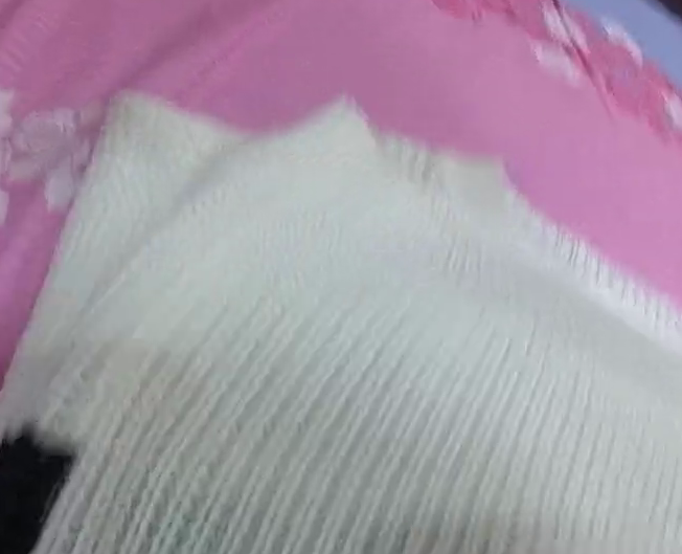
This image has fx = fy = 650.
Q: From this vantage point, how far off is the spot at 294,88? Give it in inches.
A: approximately 10.0 inches
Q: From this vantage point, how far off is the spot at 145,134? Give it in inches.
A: approximately 7.7 inches
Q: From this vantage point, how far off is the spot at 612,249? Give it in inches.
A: approximately 11.2 inches
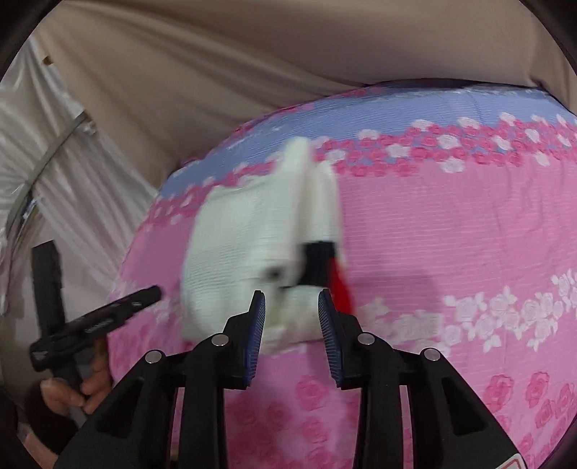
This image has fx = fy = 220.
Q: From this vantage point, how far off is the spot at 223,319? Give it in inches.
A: approximately 9.0 inches
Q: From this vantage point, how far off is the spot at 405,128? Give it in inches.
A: approximately 11.8 inches
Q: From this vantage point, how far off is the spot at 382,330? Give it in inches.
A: approximately 7.5 inches
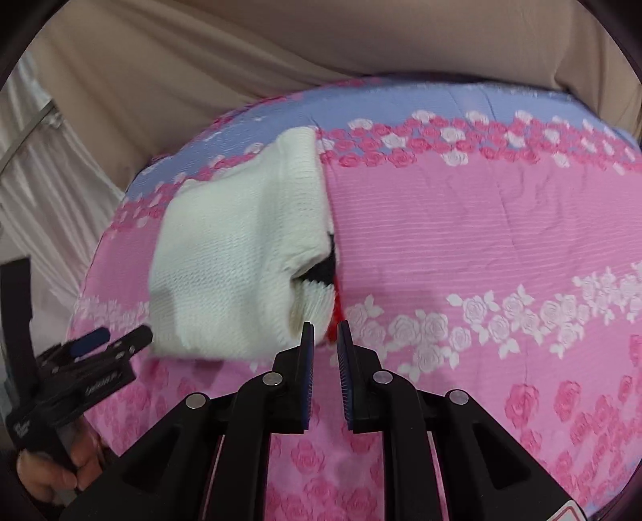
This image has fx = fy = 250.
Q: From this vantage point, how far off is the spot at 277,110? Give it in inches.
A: approximately 17.8 inches
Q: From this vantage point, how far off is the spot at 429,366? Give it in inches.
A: approximately 6.9 inches
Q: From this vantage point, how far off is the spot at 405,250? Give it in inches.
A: approximately 8.9 inches
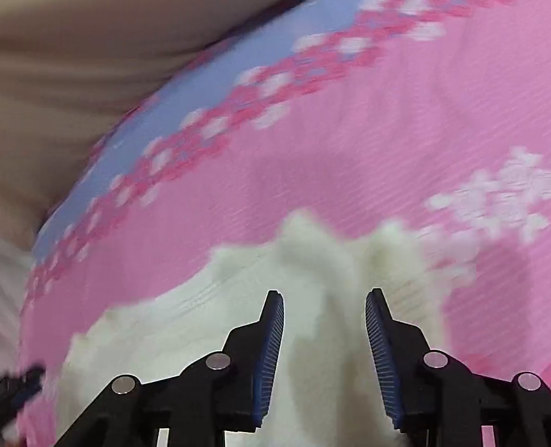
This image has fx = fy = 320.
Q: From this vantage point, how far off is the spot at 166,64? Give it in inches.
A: approximately 22.6 inches
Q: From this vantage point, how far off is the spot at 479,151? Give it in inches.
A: approximately 7.3 inches
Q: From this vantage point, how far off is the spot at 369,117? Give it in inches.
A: approximately 10.0 inches
